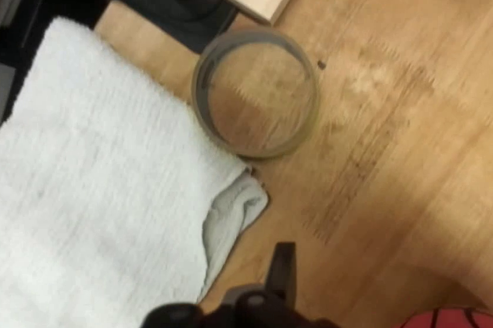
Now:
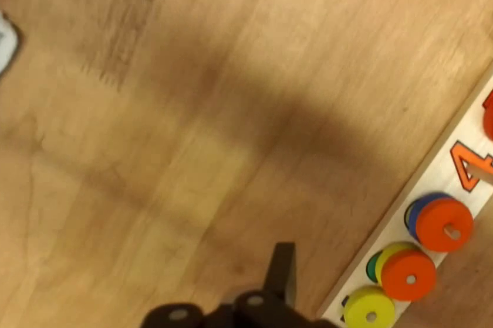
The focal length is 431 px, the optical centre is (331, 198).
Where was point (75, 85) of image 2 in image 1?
[295, 236]
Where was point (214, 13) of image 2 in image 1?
[409, 191]
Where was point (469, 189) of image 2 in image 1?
out of view
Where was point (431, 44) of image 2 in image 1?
out of view
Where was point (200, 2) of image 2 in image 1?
[399, 183]
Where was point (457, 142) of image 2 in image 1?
out of view
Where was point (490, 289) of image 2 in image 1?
out of view
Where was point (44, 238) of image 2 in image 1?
out of view
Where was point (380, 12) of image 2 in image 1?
out of view
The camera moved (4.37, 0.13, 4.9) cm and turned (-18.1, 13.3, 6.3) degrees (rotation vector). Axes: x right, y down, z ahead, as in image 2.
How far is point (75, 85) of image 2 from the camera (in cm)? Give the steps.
Match in image 1: (295, 236)
Lens distortion: small
Without the rotation = (295, 236) rotated by (18.1, -13.3, -6.3) degrees = (185, 106)
Shift in x = 185 - 75 = 110 px
Pixels from centre = 185 - 331 = -146 px
Depth = (focal length * move right - pixels from centre * move ahead) / shift = (431 * 4.37 - (-146) * 4.9) / 110 = (1883.47 - (-715.4)) / 110 = 2598.87 / 110 = 23.6 cm
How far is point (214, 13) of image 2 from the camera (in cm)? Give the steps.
Match in image 1: (409, 191)
Lens distortion: small
Without the rotation = (409, 191) rotated by (18.1, -13.3, -6.3) degrees = (300, 47)
Shift in x = 300 - 214 = 86 px
Pixels from centre = 300 - 331 = -31 px
Depth = (focal length * move right - pixels from centre * move ahead) / shift = (431 * 4.37 - (-31) * 4.9) / 86 = (1883.47 - (-151.9)) / 86 = 2035.37 / 86 = 23.7 cm
